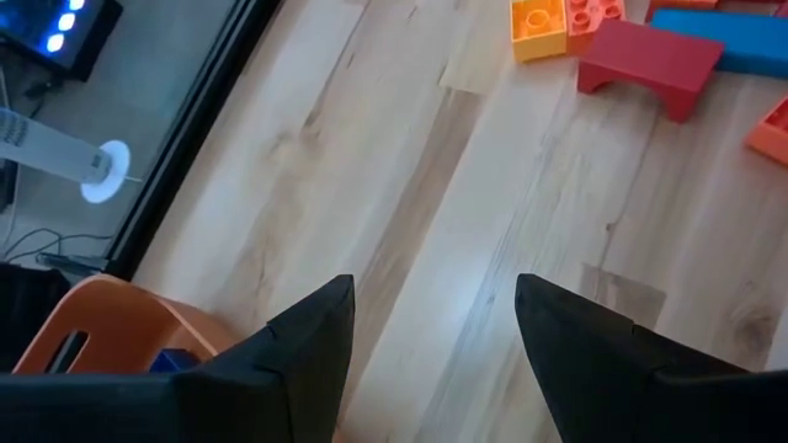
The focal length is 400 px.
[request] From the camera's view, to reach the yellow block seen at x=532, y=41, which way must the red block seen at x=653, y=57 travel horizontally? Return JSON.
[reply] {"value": "left"}
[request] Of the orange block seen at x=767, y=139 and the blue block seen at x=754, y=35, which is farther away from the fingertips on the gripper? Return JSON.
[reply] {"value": "blue block"}
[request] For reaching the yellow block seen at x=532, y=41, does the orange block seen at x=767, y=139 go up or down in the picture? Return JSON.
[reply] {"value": "up"}
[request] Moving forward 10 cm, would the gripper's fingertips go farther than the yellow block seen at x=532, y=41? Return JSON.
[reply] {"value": false}
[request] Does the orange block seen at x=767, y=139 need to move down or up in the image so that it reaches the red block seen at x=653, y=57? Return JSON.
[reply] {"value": "up"}
